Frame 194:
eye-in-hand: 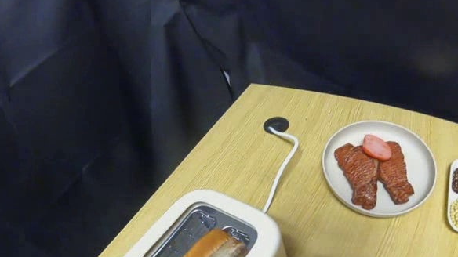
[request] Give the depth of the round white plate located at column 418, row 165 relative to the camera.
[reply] 359 millimetres
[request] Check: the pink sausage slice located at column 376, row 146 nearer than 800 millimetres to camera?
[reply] yes
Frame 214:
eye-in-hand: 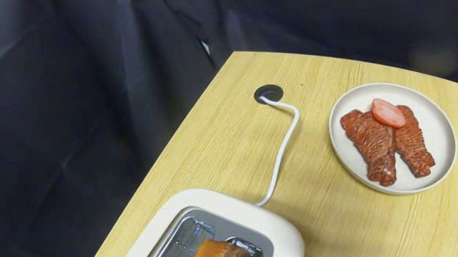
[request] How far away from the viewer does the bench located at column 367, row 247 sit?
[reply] 253 millimetres
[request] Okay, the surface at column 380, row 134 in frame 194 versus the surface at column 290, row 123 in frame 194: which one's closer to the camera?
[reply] the surface at column 380, row 134 in frame 194
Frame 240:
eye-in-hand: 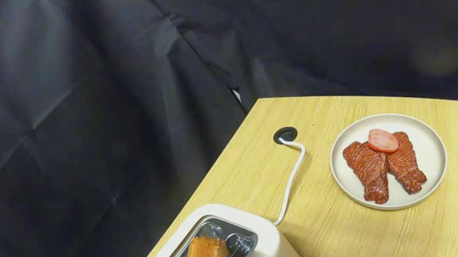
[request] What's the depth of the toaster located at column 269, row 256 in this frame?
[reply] 194 millimetres
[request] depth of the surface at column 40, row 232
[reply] 566 millimetres
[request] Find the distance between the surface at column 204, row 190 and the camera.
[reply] 542 millimetres
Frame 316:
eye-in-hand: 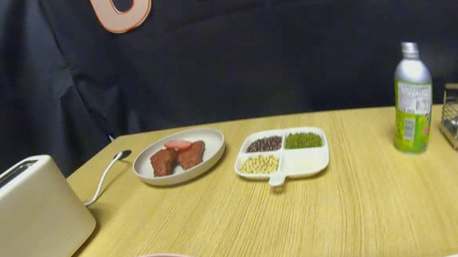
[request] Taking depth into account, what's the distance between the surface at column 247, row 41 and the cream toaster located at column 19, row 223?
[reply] 691 millimetres
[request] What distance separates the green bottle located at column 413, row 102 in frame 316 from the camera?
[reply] 302 millimetres
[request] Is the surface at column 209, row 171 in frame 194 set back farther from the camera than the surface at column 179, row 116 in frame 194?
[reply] no
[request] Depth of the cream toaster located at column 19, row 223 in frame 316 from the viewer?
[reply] 229 millimetres
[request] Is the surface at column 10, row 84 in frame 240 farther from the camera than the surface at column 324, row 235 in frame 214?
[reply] yes
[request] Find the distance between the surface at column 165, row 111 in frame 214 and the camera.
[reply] 865 millimetres
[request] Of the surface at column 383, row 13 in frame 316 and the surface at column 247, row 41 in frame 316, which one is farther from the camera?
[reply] the surface at column 247, row 41 in frame 316
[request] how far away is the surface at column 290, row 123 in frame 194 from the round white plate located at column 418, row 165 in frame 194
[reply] 287 millimetres
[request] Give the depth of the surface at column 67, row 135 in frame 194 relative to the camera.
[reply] 657 millimetres
